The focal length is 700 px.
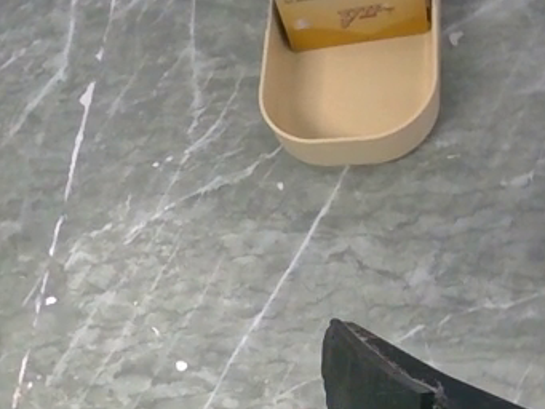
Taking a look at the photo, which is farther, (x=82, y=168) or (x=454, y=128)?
(x=82, y=168)

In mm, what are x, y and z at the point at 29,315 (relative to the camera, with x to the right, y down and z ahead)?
(-173, 79, 470)

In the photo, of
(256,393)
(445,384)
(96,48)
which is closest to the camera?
(445,384)

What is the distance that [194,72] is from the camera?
1.674ft

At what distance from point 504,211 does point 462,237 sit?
0.026 meters

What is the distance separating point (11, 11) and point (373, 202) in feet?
1.201

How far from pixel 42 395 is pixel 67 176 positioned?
0.163 metres

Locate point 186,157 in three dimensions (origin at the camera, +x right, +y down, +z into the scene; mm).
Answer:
(-61, -33, 485)

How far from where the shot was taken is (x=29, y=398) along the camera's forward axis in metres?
0.445

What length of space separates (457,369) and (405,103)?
0.539 feet

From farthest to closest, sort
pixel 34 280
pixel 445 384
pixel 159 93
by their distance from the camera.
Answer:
pixel 159 93 → pixel 34 280 → pixel 445 384

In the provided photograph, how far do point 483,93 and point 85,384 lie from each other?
0.307 m

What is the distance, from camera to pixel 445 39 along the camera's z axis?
1.536ft

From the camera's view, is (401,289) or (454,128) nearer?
(401,289)

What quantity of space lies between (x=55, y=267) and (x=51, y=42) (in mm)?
201

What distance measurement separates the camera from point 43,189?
1.666 feet

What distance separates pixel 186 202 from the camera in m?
0.472

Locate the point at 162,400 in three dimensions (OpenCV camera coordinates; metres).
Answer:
(-0.069, 0.122, 0.422)

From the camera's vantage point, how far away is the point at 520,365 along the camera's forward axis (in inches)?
15.11

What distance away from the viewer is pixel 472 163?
1.419 ft

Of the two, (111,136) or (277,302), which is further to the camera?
(111,136)

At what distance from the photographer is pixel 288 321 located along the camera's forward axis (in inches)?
16.63

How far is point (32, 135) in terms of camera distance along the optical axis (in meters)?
0.530
